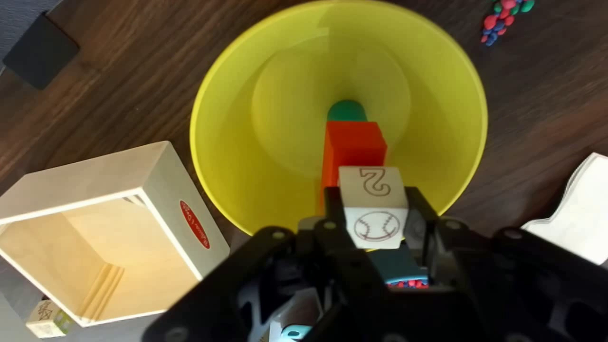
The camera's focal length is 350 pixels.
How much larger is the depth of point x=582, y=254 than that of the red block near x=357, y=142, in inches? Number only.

7.1

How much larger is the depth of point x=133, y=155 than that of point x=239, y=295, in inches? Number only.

7.0

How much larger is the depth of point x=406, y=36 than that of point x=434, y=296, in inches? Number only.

3.9

